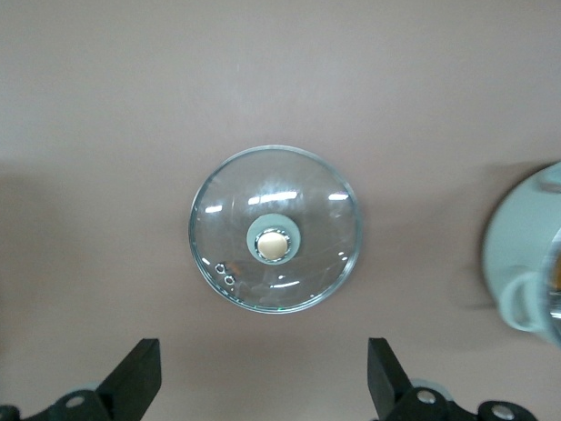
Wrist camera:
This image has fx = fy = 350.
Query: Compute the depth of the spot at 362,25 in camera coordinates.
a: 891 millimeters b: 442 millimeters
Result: b
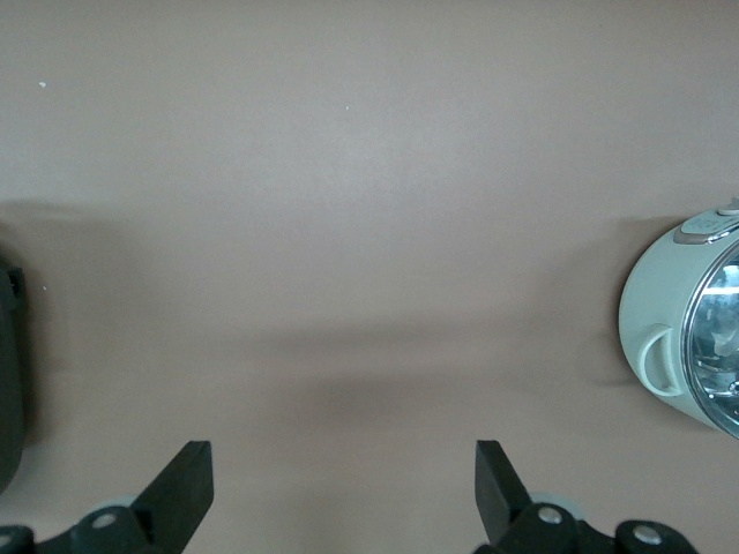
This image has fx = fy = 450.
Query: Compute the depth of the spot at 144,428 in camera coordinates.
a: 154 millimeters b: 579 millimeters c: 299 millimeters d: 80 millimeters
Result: b
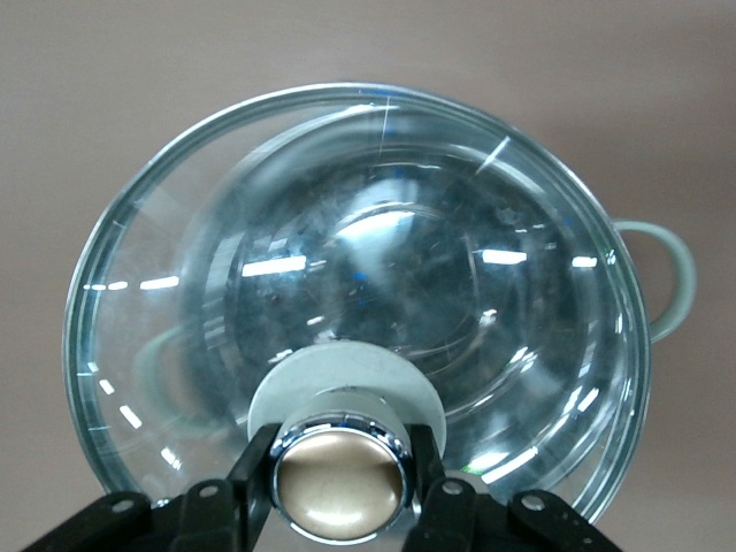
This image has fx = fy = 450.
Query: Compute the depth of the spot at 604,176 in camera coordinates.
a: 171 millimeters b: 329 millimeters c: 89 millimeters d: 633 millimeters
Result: b
